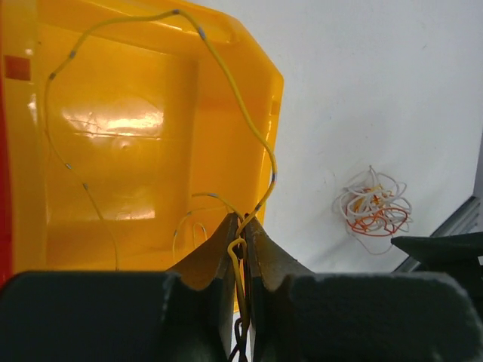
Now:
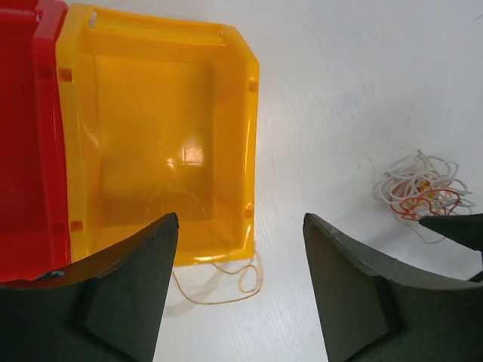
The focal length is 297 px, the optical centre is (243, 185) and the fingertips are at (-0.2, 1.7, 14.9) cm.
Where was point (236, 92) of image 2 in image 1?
[248, 108]
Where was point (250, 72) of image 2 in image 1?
[274, 89]
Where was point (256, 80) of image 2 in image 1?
[278, 99]
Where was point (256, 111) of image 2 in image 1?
[274, 137]
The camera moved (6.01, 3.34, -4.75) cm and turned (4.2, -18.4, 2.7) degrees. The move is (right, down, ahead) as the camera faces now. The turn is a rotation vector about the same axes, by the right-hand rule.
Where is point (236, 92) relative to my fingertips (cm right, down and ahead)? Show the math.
Same point in image 1: (248, 108)
Lens distortion: small
Corrected for the turn = (248, 108) rotated by (-4.2, 18.4, -2.7) degrees = (343, 125)
Shift in x = 343 − 236 = 107 px
Pixels from centre = 343 − 243 = 100 px
Depth = (focal length × move right − pixels from centre × move ahead) ÷ shift = (297 × 6.01 − 100 × (-4.75)) ÷ 107 = (1784.97 − (-475)) ÷ 107 = 2259.97 ÷ 107 = 21.1 cm
Right of the camera = (x − centre x) × depth ÷ focal length = (236 − 243) × 21.1 ÷ 297 = -0.5 cm
Down from the camera = (y − centre y) × depth ÷ focal length = (92 − 185) × 21.1 ÷ 297 = -6.6 cm
From the fingertips = (right, down, depth) − fingertips = (-0.5, -6.6, 21.1) − (-0.2, 1.7, 14.9) = (-0.3, -8.3, 6.2) cm
Between the fingers? no
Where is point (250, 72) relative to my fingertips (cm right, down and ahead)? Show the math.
Same point in image 1: (274, 89)
Lens distortion: small
Corrected for the turn = (274, 89) rotated by (-4.2, 18.4, -2.7) degrees = (371, 102)
Shift in x = 371 − 250 = 121 px
Pixels from centre = 371 − 243 = 128 px
Depth = (focal length × move right − pixels from centre × move ahead) ÷ shift = (297 × 6.01 − 128 × (-4.75)) ÷ 121 = (1784.97 − (-608)) ÷ 121 = 2392.97 ÷ 121 = 19.8 cm
Right of the camera = (x − centre x) × depth ÷ focal length = (250 − 243) × 19.8 ÷ 297 = 0.5 cm
Down from the camera = (y − centre y) × depth ÷ focal length = (72 − 185) × 19.8 ÷ 297 = -7.5 cm
From the fingertips = (right, down, depth) − fingertips = (0.5, -7.5, 19.8) − (-0.2, 1.7, 14.9) = (0.7, -9.2, 4.9) cm
Between the fingers? no
